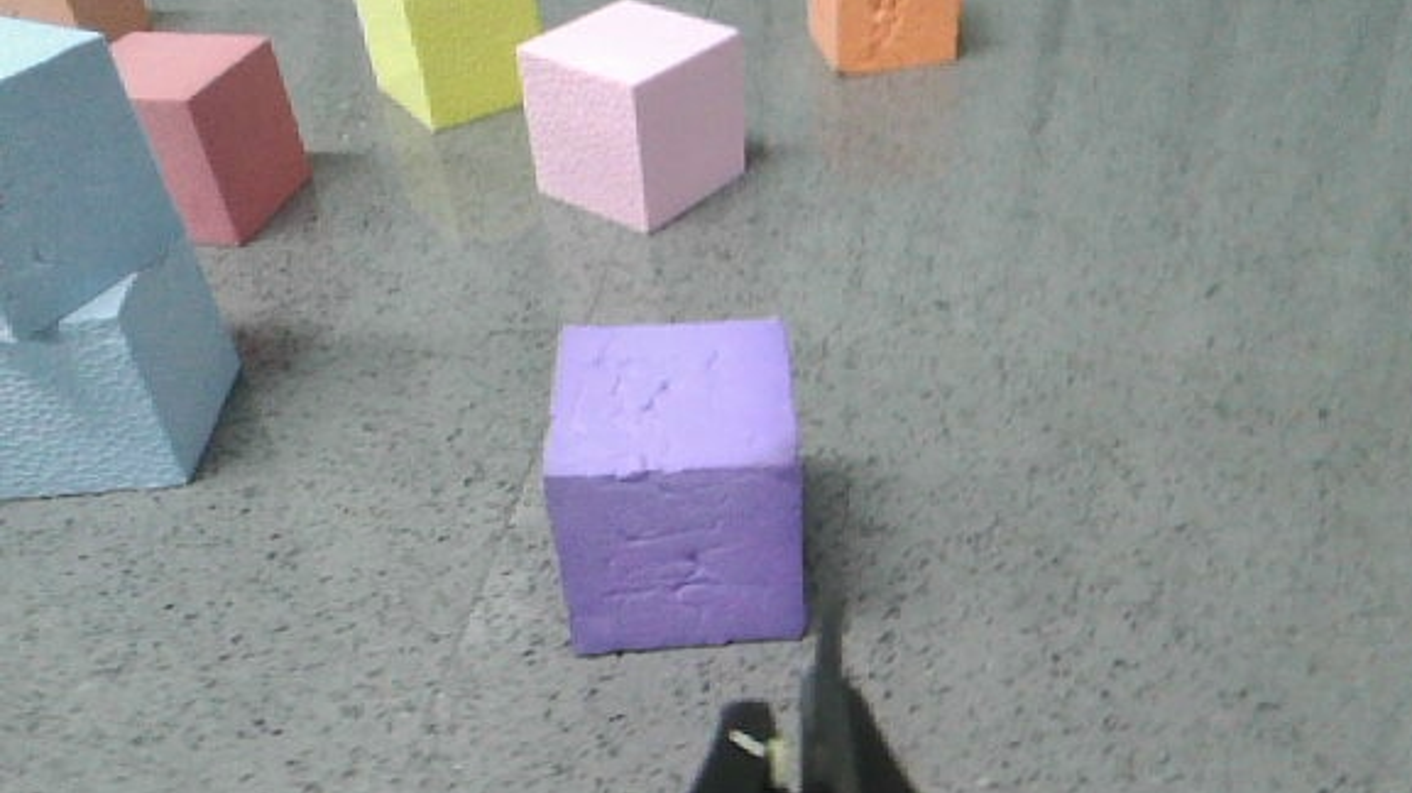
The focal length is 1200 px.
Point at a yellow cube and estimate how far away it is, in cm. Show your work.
Pixel: (441, 23)
Opposite edges: (369, 50), (540, 8)
Span in the image = √((540 - 369)² + (50 - 8)²) = 176 px
True span ≈ 8.3 cm
Distance = focal length · true span / span in the image = 1200 · 8.3 / 176 = 56.6 cm
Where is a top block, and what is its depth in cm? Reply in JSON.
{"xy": [77, 170], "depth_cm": 31.9}
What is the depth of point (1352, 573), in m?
0.32
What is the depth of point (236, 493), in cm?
35.7
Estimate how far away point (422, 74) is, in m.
0.53
